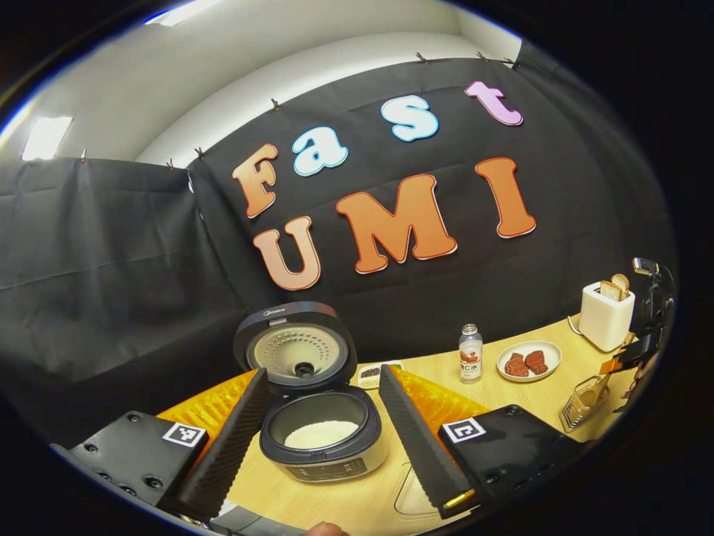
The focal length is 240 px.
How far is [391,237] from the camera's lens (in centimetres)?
77.4

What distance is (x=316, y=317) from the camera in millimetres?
376

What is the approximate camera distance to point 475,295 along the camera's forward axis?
0.683 m

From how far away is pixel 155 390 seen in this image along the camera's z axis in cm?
47.4

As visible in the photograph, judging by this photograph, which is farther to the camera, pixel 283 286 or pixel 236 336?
pixel 283 286

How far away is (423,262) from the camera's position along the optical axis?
748 millimetres

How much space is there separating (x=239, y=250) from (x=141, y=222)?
0.512 m

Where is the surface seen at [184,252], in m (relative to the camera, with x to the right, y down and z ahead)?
(-0.774, -0.083, 0.872)

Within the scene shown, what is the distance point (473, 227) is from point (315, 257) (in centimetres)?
57.7

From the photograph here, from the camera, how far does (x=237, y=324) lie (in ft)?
3.228

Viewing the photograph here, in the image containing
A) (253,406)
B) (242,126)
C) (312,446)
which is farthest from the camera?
(242,126)

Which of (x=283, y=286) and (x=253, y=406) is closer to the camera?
(x=253, y=406)

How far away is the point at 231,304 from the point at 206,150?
109.5 centimetres

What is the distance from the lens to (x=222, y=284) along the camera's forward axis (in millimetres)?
1013

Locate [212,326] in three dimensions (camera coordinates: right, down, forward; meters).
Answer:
(-0.606, 0.287, 0.847)

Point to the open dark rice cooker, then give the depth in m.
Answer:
(320, 425), 0.409 m

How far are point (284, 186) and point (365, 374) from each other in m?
0.878

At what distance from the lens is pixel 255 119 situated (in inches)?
36.15
